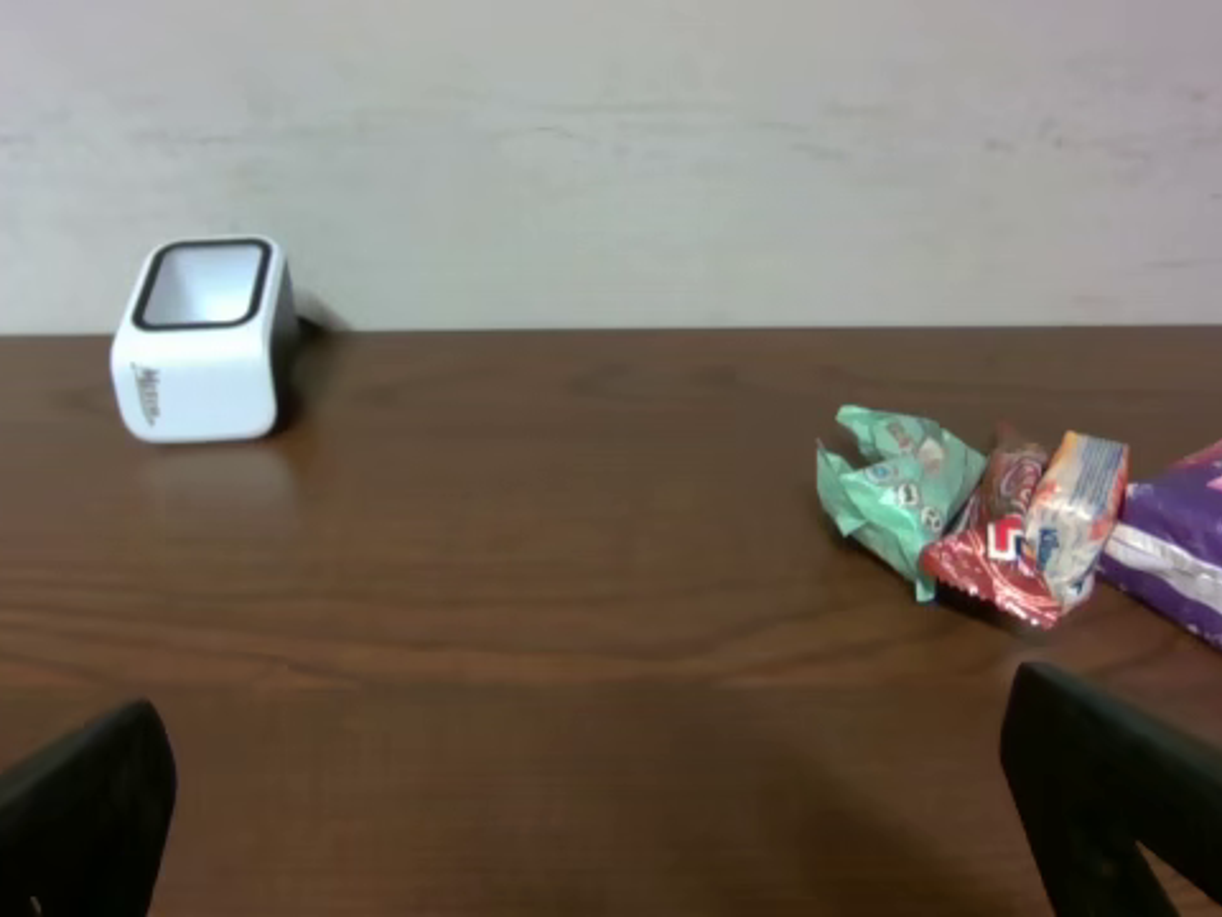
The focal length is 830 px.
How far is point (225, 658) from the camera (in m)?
0.332
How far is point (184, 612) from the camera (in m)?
0.356
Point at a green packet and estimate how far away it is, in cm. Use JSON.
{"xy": [892, 500], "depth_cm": 35.5}
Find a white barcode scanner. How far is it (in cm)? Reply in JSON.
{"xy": [202, 355], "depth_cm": 44.7}
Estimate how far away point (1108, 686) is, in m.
0.314
